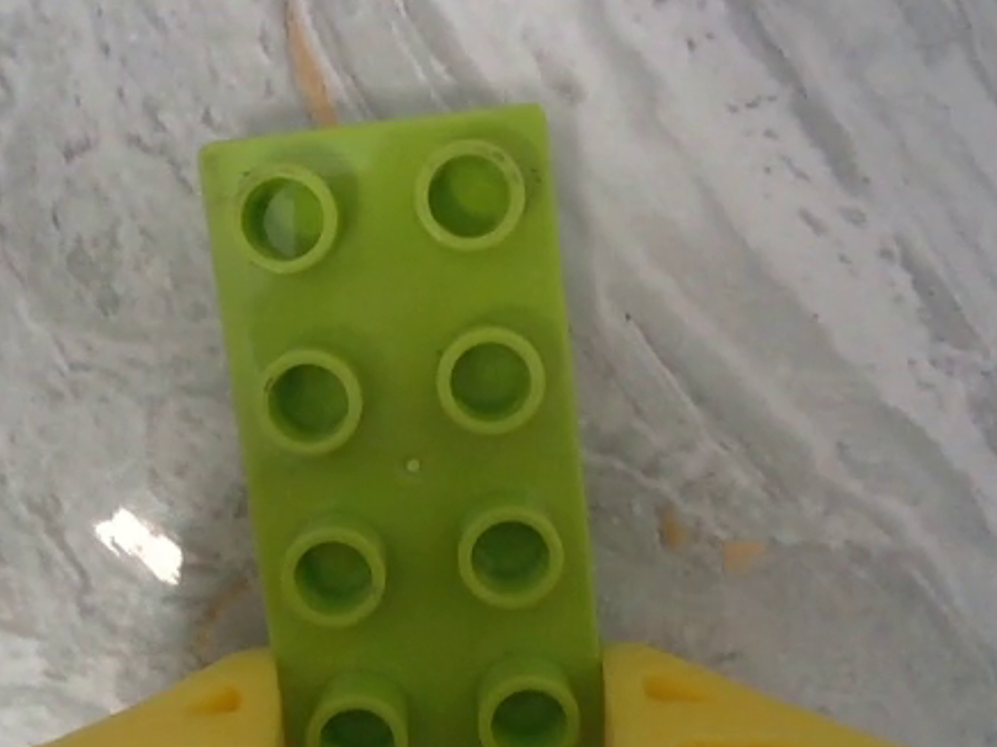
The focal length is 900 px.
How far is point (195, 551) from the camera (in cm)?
9.5
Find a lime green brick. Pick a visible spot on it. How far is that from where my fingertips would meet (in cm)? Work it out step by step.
Where the fingertips would meet: at (444, 699), depth ≈ 9.3 cm
Lime green brick: at (381, 250), depth ≈ 8.1 cm
Ahead = object depth − fingertip depth = 8.1 − 9.3 = -1.2 cm
Right of the fingertips ≈ -0.6 cm
Down from the fingertips ≈ -4.5 cm
Straight-line distance = √(ahead² + right² + down²) = √((-1.2)² + (-0.6)² + (-4.5)²) = 4.7 cm
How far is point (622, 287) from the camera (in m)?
0.09
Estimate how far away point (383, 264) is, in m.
0.08
